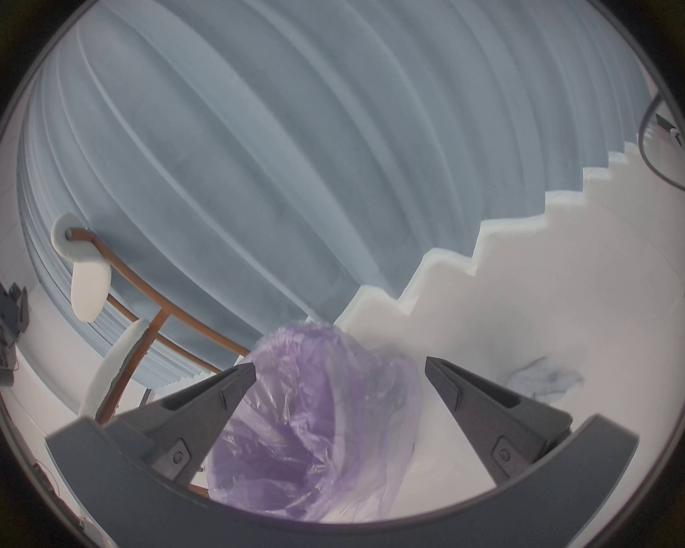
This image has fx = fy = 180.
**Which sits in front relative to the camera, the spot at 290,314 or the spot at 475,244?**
spot at 475,244

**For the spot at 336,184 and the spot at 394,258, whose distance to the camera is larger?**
spot at 394,258

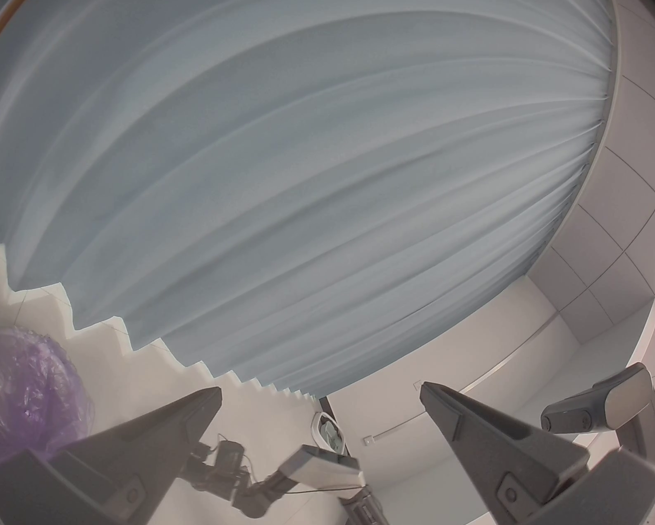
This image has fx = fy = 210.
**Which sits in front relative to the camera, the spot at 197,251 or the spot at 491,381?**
spot at 197,251

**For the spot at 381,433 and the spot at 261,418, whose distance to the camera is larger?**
spot at 381,433

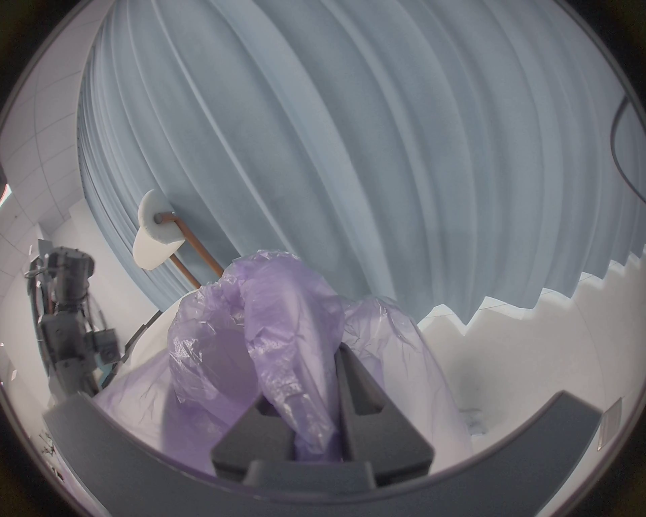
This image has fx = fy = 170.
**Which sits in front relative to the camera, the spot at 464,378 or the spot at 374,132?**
spot at 374,132

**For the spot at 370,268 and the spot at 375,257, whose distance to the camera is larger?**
spot at 370,268

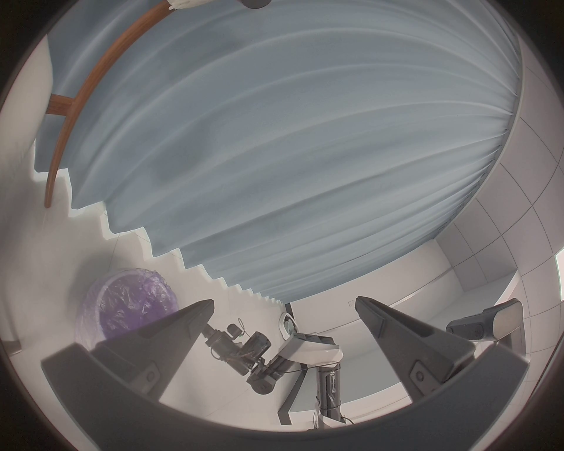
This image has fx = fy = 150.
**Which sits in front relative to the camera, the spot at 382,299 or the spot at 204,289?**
spot at 204,289

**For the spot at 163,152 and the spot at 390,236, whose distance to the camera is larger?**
spot at 390,236

